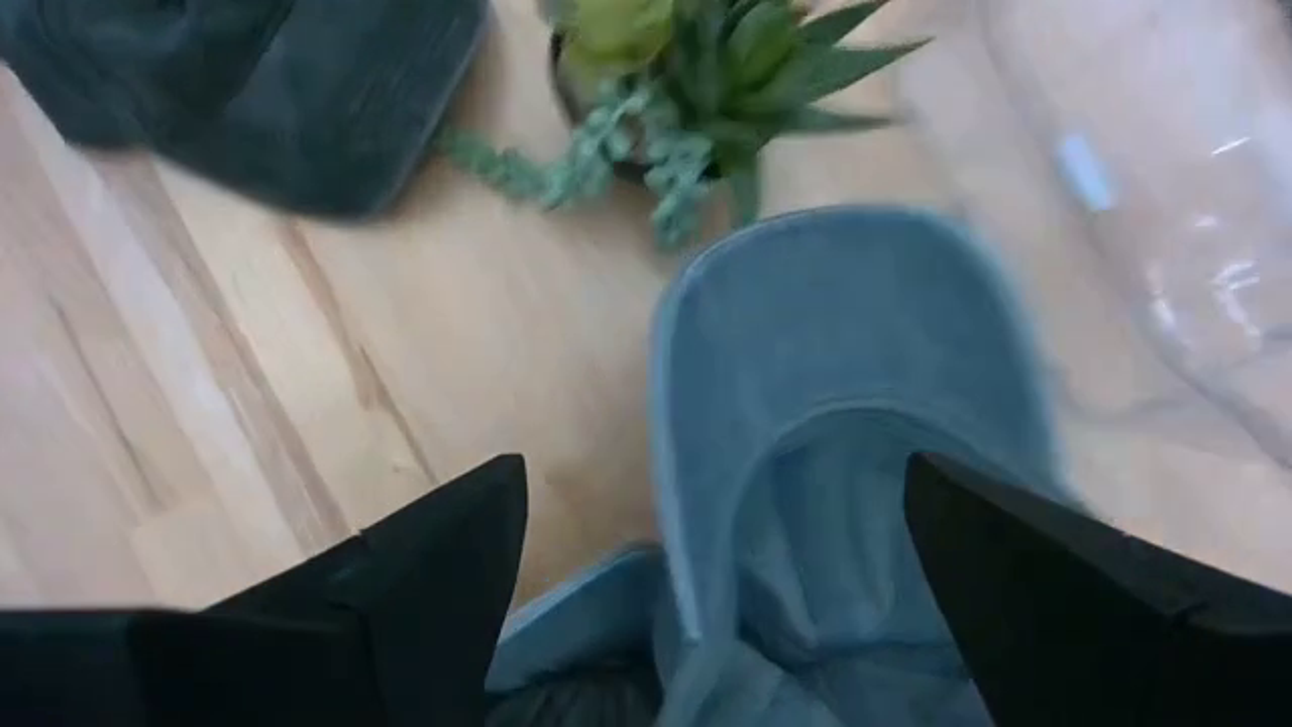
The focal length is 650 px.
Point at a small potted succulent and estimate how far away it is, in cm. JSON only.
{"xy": [689, 77], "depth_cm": 23.1}
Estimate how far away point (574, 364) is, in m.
0.316
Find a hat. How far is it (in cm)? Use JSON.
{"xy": [285, 91], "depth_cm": 28.1}
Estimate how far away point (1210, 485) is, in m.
0.321
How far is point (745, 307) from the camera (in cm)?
24.9
